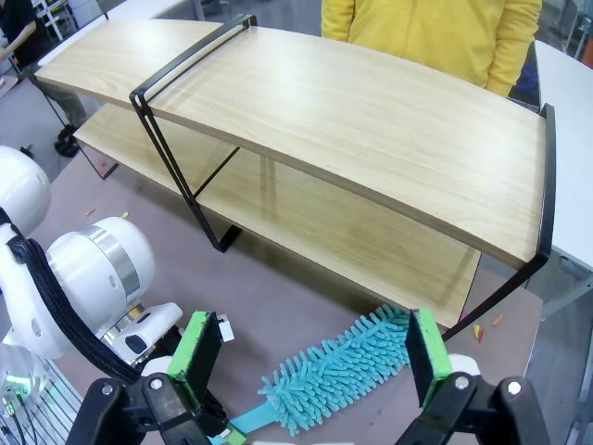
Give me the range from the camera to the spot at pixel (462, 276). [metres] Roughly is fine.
0.38 metres.
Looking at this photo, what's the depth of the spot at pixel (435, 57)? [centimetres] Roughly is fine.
56 centimetres.
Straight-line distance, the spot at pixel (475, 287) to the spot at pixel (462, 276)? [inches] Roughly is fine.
7 inches.
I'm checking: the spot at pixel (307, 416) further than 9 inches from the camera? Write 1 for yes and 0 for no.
1
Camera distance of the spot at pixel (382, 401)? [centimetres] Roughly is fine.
45 centimetres.
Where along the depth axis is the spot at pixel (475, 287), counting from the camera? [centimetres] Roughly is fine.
52 centimetres.
